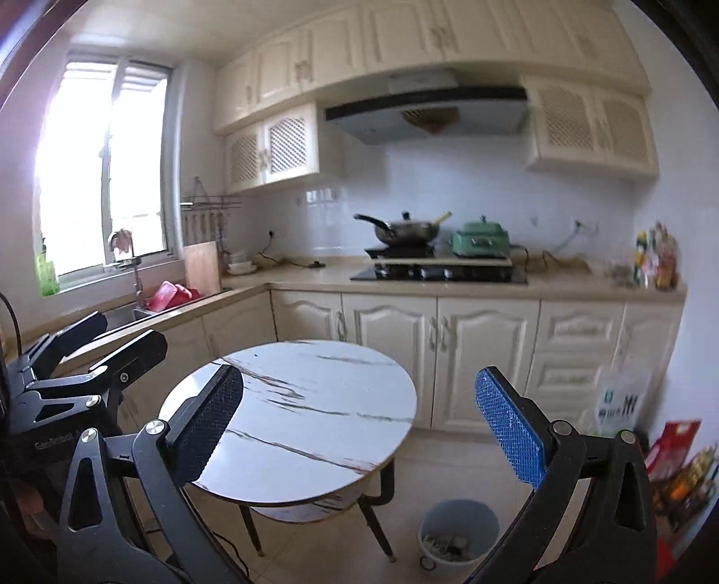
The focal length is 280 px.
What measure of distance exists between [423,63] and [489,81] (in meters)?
0.318

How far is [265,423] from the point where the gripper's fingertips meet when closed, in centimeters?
38.3

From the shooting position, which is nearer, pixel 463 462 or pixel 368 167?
pixel 463 462

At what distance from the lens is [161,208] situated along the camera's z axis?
1192mm

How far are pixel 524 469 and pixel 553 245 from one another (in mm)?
1417

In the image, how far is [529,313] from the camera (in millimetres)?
808

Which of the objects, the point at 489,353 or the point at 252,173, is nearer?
the point at 489,353

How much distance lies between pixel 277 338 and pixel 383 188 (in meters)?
0.934

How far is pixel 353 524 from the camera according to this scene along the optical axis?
709 mm

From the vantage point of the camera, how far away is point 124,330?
65.8 centimetres

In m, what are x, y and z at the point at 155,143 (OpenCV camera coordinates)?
(-1.122, -0.818, 1.086)

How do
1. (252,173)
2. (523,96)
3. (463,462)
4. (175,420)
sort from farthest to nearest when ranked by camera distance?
(252,173) → (463,462) → (523,96) → (175,420)

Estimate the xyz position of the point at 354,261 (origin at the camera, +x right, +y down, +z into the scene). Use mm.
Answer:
(-11, -158, 1529)

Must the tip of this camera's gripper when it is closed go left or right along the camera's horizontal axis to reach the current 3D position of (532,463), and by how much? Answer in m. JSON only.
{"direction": "right", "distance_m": 0.051}

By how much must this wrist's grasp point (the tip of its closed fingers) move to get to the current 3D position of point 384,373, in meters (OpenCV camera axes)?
(0.058, 0.142, 0.442)

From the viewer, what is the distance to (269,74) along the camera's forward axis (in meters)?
1.061

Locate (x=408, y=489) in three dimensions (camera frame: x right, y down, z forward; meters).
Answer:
(0.199, 0.766, 0.854)

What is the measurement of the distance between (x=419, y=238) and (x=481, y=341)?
45.9 centimetres

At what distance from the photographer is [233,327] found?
1.036 m

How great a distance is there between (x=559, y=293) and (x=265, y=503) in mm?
966

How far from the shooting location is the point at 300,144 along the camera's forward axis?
1224 millimetres

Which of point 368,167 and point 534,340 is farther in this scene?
point 368,167

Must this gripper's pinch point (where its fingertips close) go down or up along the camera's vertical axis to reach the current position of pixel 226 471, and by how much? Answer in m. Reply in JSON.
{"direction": "down", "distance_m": 0.221}

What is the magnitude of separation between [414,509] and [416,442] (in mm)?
374

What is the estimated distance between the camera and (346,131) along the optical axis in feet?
3.752

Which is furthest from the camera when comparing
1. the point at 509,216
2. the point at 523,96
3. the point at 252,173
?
the point at 252,173

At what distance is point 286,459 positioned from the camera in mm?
337
